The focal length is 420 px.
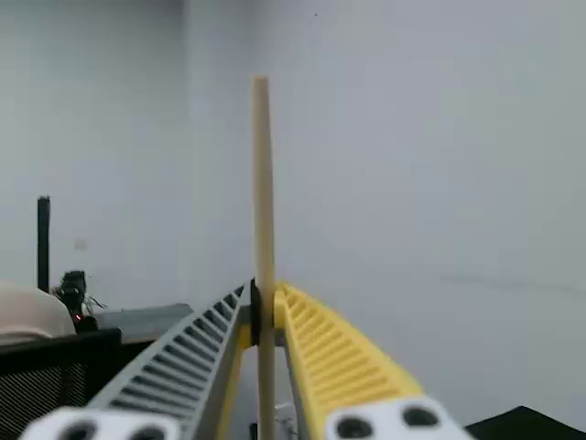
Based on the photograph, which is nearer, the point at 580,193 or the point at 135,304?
the point at 580,193

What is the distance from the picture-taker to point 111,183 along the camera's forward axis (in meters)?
1.809

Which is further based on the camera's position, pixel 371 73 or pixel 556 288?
pixel 371 73

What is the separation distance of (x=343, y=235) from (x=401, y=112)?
359 millimetres

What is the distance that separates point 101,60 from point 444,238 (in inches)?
64.19

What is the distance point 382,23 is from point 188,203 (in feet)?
3.984

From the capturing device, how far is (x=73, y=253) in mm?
1750

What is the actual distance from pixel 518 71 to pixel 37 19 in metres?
1.826

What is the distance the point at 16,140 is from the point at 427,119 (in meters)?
1.600

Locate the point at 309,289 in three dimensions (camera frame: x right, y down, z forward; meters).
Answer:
(0.080, 0.230, 1.290)

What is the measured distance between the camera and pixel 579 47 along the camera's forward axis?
2.144 feet

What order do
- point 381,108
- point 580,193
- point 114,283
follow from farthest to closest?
1. point 114,283
2. point 381,108
3. point 580,193

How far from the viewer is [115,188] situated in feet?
5.954

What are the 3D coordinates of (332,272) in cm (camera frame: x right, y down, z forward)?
(14.2, 16.5, 118.6)

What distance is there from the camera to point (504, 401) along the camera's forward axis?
76.6cm

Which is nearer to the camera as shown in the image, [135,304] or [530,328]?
[530,328]

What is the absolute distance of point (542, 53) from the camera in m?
0.700

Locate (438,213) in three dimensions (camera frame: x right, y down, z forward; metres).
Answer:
(0.328, -0.004, 0.883)

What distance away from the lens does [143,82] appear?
1868 millimetres

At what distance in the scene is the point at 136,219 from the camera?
1841mm

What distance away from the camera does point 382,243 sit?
3.359 ft

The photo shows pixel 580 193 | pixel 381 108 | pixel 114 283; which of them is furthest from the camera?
pixel 114 283

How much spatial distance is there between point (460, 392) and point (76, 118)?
1720 mm
